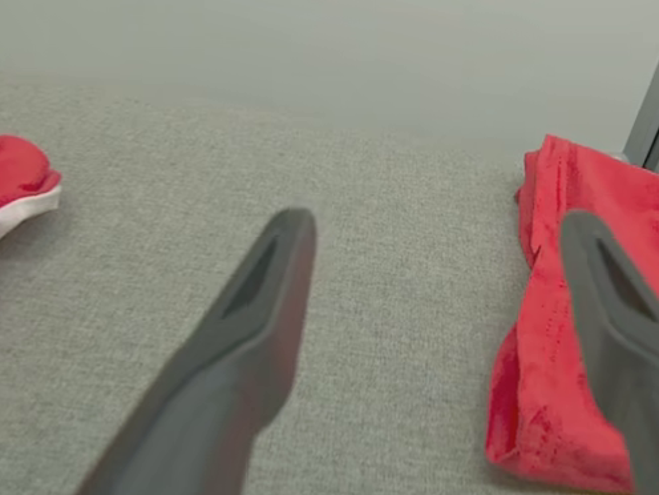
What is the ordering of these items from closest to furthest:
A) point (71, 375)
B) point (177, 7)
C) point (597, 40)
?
point (71, 375) < point (597, 40) < point (177, 7)

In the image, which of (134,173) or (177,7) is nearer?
(134,173)

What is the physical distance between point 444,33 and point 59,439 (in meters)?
0.546

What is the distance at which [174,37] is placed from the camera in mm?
707

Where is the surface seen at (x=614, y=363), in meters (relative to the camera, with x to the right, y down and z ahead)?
(0.035, 0.015, 0.077)

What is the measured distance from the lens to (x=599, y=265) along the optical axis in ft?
0.287

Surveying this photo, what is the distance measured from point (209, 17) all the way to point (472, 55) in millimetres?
276

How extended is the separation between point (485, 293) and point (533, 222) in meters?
0.046

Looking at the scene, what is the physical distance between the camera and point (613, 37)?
614mm

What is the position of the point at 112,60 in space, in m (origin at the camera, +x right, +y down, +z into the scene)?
(-0.231, -0.203, 0.737)

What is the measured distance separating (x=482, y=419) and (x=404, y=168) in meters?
0.184

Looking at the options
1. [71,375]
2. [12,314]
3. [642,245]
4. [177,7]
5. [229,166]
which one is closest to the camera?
[71,375]

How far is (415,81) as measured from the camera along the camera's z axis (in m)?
0.684

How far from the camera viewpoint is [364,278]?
0.284 meters

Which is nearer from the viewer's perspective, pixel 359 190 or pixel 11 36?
pixel 359 190

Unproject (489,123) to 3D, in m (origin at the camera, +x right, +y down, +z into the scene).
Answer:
(0.176, -0.137, 0.696)

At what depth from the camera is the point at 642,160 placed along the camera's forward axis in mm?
688

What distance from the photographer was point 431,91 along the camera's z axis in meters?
0.686

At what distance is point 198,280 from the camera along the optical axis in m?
0.277

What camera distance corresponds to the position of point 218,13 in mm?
683

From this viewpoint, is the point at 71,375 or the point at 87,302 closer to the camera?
the point at 71,375

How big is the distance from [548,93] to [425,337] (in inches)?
19.36

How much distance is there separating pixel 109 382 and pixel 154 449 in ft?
0.572
